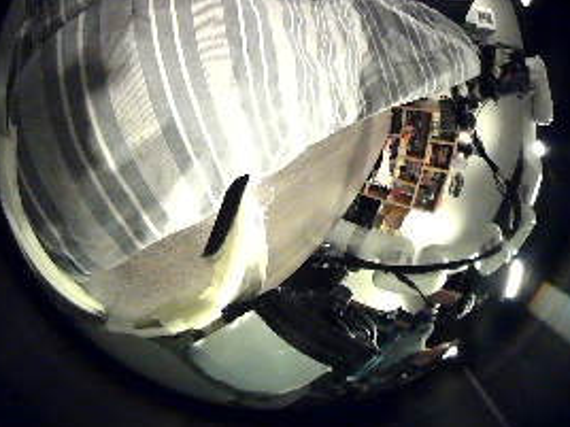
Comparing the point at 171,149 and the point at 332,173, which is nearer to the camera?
the point at 171,149

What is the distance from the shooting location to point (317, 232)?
36.2cm

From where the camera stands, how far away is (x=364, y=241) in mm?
492

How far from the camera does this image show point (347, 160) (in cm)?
32.6

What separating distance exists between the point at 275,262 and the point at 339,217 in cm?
23.5

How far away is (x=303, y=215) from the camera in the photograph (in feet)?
0.883

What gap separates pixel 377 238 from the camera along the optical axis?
482 millimetres

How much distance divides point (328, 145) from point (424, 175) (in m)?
2.542

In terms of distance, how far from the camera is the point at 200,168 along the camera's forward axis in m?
0.091

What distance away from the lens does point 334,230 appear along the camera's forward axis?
1.764ft

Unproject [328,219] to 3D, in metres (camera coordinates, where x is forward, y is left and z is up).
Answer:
(0.382, -0.096, -0.018)

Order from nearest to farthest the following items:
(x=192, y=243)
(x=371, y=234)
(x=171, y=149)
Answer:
(x=171, y=149), (x=192, y=243), (x=371, y=234)

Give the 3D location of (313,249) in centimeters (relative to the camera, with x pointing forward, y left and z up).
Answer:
(39.6, -6.3, -8.5)

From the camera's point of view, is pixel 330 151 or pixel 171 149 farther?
pixel 330 151

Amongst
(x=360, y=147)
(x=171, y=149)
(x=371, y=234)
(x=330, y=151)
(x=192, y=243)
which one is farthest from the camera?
(x=371, y=234)

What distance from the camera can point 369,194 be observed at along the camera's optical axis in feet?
8.470

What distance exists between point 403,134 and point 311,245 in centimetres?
221.3

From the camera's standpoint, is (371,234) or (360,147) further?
(371,234)

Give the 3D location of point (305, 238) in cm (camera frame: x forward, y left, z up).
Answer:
(32.4, -3.6, -4.9)

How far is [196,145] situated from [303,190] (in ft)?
0.558

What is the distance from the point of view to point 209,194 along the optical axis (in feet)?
0.348

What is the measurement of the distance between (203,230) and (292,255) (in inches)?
7.96
